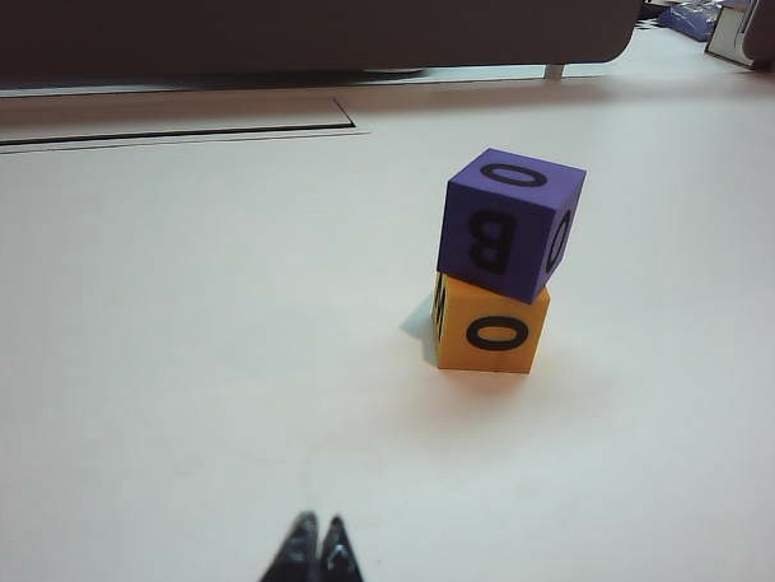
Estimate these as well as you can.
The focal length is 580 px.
Q1. Relative to the gripper, how far over to the left or right is the purple block @ (510, 206)?
A1. 6.6 centimeters right

Q2. Along the approach vector, what's the offset from the TCP to the yellow block @ (485, 330)?
A2. 18.7 centimeters

Q3. Report the depth value at the purple block @ (510, 206).
A3. 25.7 centimeters

Q4. hmm, the yellow block @ (485, 330)... left of my hand or right?
A4. right

